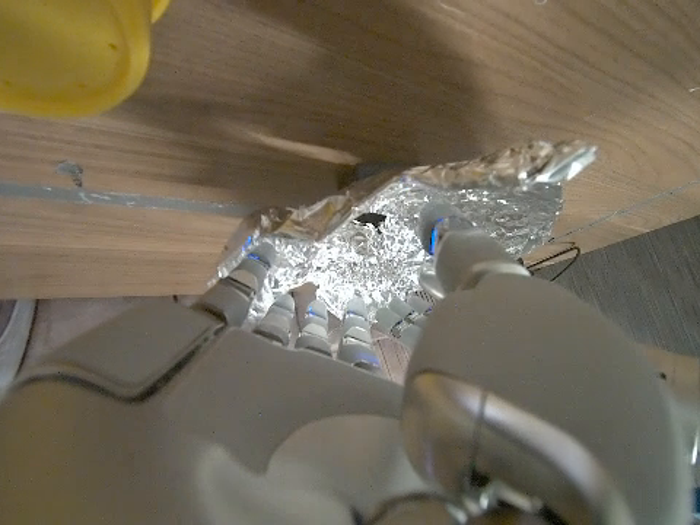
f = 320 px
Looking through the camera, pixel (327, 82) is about 16.9 centimetres away.
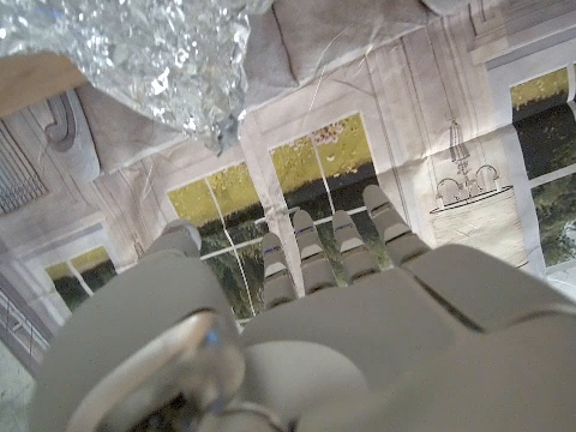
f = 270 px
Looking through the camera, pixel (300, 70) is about 38.9 centimetres away.
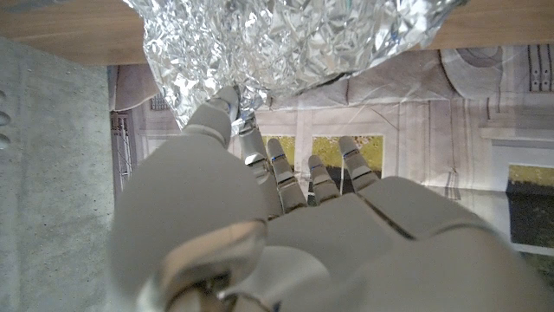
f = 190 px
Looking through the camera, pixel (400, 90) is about 39.2 centimetres away.
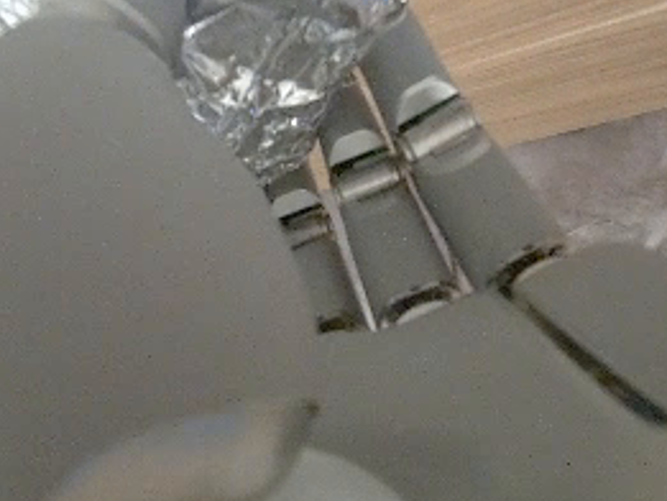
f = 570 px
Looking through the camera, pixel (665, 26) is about 28.0 centimetres away.
